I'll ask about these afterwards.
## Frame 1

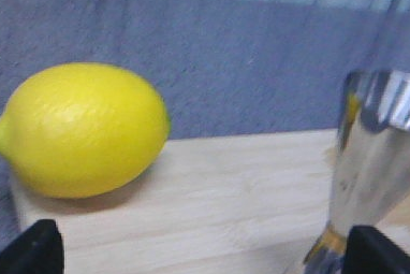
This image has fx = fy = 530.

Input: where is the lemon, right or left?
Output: left
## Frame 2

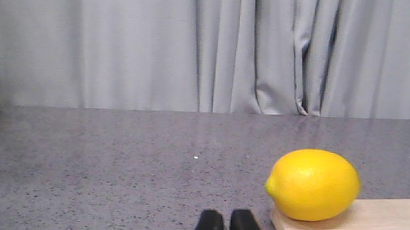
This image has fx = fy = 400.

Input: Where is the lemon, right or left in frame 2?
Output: right
